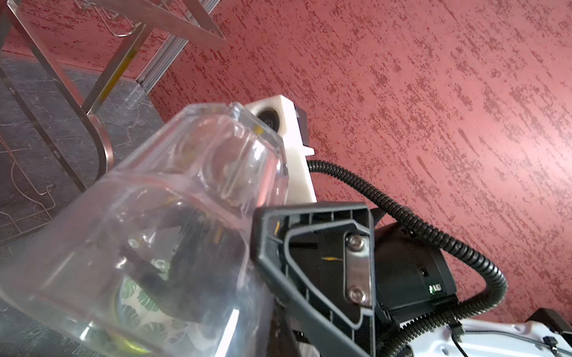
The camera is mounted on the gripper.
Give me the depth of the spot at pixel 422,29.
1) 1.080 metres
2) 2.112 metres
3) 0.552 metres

3

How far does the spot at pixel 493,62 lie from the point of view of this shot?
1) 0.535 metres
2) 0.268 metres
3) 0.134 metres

1

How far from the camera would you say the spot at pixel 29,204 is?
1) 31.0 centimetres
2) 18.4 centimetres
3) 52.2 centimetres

1

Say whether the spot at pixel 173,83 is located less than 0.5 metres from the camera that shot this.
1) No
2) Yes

1

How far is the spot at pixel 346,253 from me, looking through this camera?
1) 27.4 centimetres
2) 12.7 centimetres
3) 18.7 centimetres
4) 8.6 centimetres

2

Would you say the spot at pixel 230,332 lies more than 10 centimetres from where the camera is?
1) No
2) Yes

1

